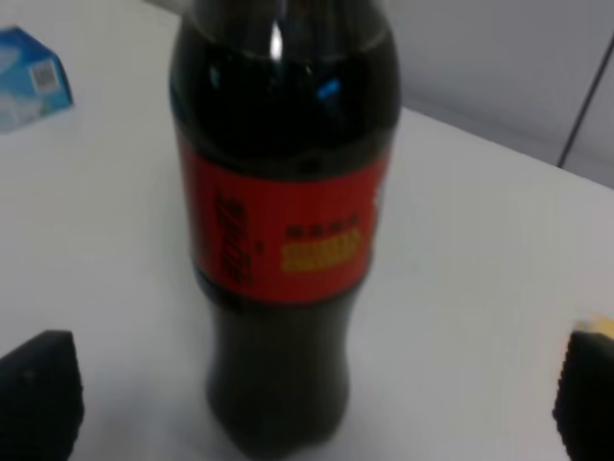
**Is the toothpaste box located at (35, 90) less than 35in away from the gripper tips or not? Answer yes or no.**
yes

